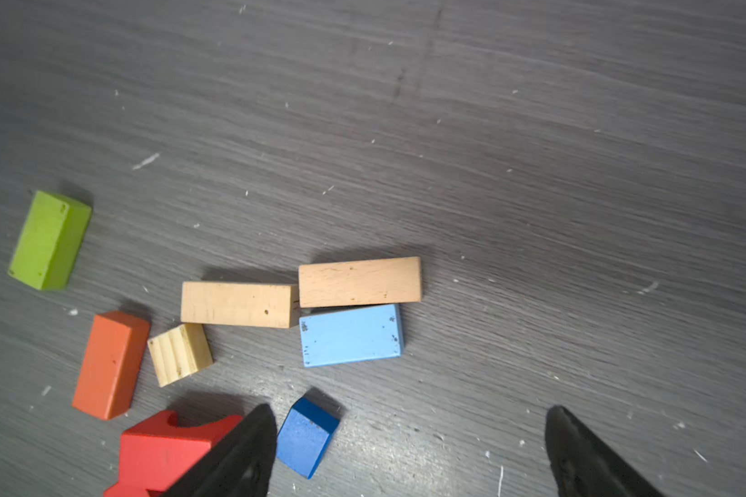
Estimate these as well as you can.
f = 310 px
Operator: Is the orange block at x=119, y=331 left or right of the gripper, and by how much? Roughly is fine.
Robot: left: 200 millimetres
Operator: Is 200 millimetres more than the distance from the fingertips to the plain tan block at x=382, y=280? Write 1 for yes and 0 for no.
Robot: 1
Operator: What distance lies between the light blue block at x=362, y=333 and the tips of the gripper? Roughly is fine.
Robot: 90 millimetres
Operator: In this picture, how far from the camera is the orange block at x=119, y=331? Roughly is fine.
Robot: 208 millimetres
